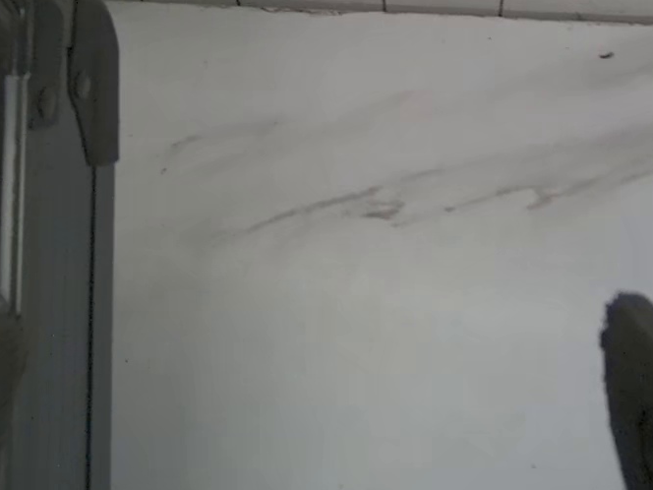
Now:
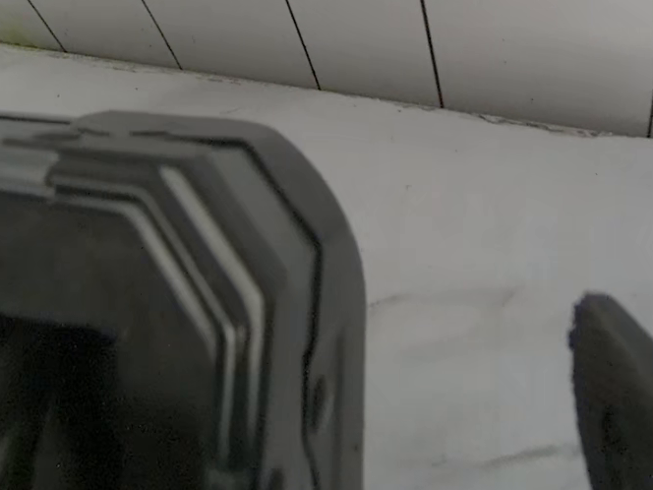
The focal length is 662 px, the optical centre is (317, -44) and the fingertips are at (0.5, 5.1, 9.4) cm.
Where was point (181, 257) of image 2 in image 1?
out of view
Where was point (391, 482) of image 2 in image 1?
[181, 248]
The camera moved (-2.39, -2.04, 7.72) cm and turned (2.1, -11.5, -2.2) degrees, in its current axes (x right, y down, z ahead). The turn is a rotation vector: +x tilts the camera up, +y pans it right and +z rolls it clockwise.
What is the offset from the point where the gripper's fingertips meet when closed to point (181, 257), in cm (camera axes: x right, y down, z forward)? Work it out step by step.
In image 1: out of view, so can't triangulate
Depth by eye ≈ 6.4 cm
Right of the camera ≈ -1.3 cm
Down from the camera ≈ 2.7 cm
Offset = (right, down, depth) - fingertips = (-1.3, 2.7, 6.4) - (0.5, 5.1, 9.4) = (-1.8, -2.4, -3.0) cm
Between the fingers? no
